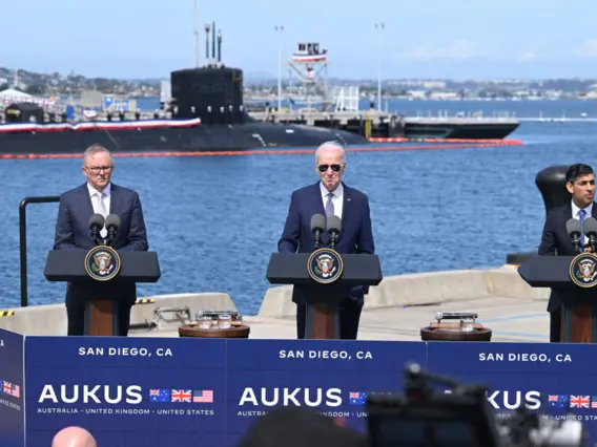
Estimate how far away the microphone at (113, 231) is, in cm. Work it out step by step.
Edge pixels: (111, 213), (111, 245)
Actual size across the line of sight ≈ 18.8 cm
Size in pixels = 245 - 213 = 32 px
Focal length ≈ 2050 px
Distance from the camera = focal length * actual size / size in pixels = 2050 * 18.8 / 32 = 1204.4 cm
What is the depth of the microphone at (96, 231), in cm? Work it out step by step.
Edge pixels: (97, 213), (95, 245)
Actual size across the line of sight ≈ 18.9 cm
Size in pixels = sqrt((97 - 95)^2 + (245 - 213)^2) = 32 px
Distance from the camera = focal length * actual size / size in pixels = 2050 * 18.9 / 32 = 1210.8 cm
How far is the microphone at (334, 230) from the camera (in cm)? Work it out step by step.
Edge pixels: (334, 215), (334, 249)
Actual size across the line of sight ≈ 20.1 cm
Size in pixels = 249 - 215 = 34 px
Distance from the camera = focal length * actual size / size in pixels = 2050 * 20.1 / 34 = 1211.9 cm
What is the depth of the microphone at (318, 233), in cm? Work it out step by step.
Edge pixels: (317, 213), (317, 248)
Actual size across the line of sight ≈ 20.6 cm
Size in pixels = 248 - 213 = 35 px
Distance from the camera = focal length * actual size / size in pixels = 2050 * 20.6 / 35 = 1206.6 cm
